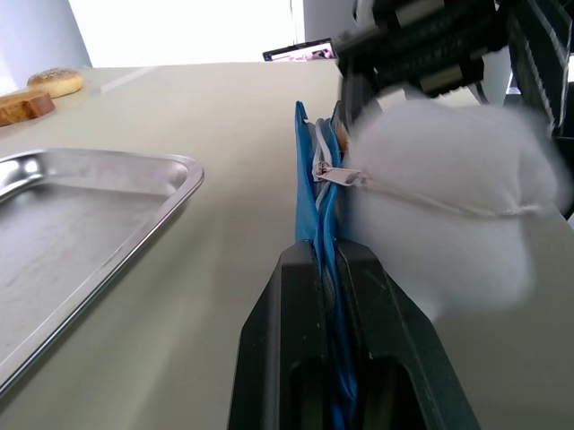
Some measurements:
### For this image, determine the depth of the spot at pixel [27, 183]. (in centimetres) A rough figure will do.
32 centimetres.

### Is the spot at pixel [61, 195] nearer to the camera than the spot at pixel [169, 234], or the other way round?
The spot at pixel [169, 234].

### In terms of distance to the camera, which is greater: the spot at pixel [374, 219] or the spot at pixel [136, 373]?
The spot at pixel [136, 373].

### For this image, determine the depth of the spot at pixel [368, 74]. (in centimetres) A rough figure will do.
16 centimetres.

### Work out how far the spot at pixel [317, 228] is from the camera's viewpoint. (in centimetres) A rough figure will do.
9 centimetres.

